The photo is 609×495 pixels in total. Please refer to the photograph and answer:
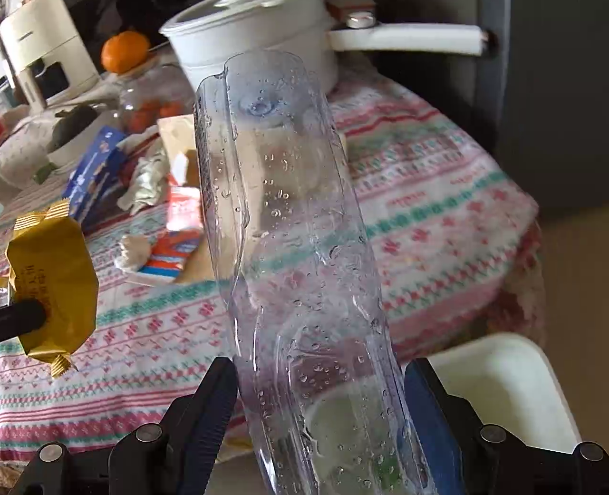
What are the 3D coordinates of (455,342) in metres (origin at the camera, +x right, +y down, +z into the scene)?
(0.136, 0.085, 0.292)

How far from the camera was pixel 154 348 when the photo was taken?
0.963 feet

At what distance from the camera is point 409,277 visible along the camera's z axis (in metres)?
0.27

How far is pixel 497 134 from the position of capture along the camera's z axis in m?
0.44

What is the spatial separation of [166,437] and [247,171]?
0.245 feet

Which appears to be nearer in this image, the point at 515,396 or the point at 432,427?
the point at 432,427

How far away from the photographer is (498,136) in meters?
0.44

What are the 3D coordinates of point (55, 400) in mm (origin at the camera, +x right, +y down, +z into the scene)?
(-256, 149, 270)

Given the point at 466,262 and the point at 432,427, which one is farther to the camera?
the point at 466,262

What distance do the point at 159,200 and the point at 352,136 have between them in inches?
9.91

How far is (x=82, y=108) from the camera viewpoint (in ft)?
1.74

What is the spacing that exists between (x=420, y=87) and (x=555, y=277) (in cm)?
46.3

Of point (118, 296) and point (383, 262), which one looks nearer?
point (383, 262)

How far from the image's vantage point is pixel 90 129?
0.51m

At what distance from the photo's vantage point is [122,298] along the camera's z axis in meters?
0.34

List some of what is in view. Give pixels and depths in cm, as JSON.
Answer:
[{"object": "white bin", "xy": [511, 391], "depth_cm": 29.5}]

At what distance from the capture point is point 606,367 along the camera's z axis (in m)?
0.43

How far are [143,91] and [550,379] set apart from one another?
0.68 metres
